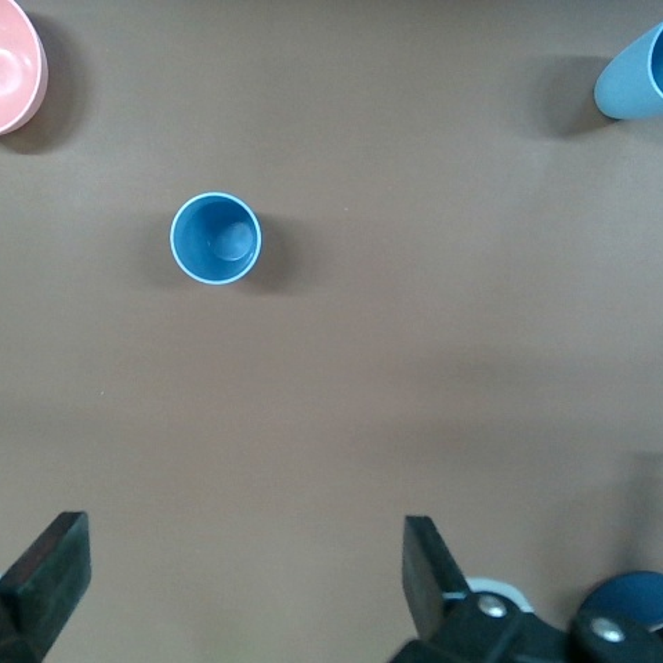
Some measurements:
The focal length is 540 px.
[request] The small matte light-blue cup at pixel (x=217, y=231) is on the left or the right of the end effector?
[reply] Confirmed: left.
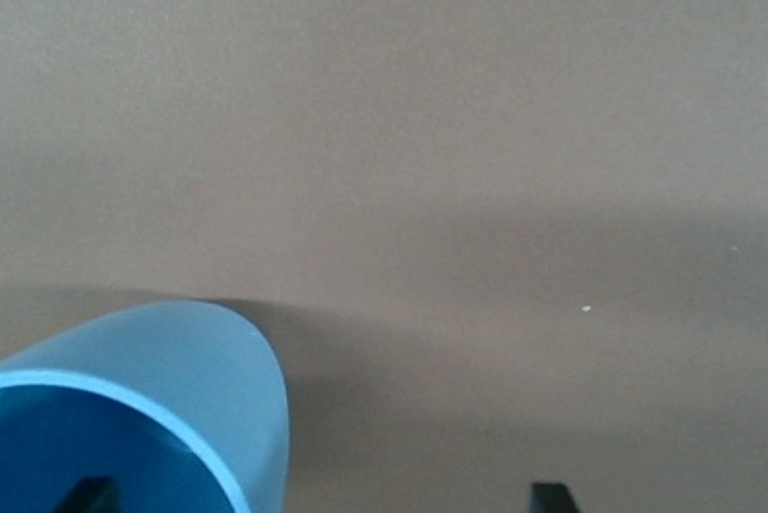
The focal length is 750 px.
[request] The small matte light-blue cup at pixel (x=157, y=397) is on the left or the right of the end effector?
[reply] Confirmed: left.
